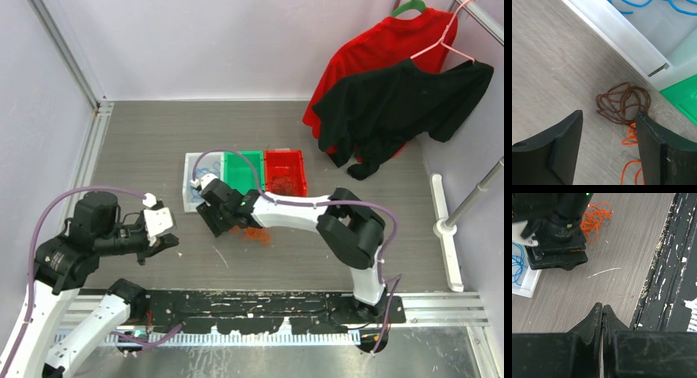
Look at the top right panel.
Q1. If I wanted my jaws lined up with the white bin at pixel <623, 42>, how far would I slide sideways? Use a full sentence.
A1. The arm's lateral step to align the jaws with the white bin at pixel <623, 42> is 12 mm right.

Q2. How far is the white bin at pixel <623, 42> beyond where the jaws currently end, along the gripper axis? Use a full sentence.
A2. Moving straight along its axis, the tool tip reaches the level of the white bin at pixel <623, 42> after 26 mm.

